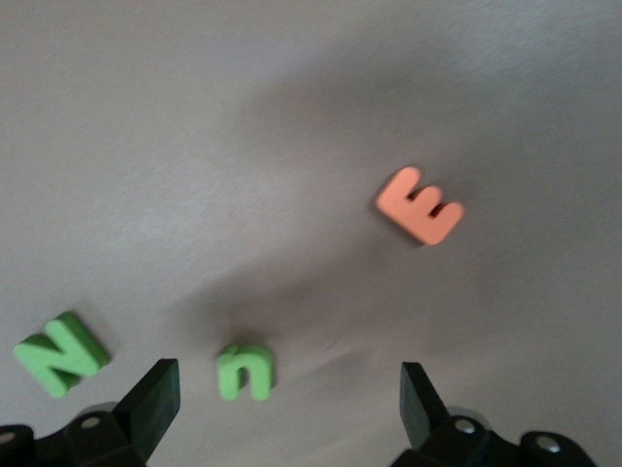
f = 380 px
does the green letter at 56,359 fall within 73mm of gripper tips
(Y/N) N
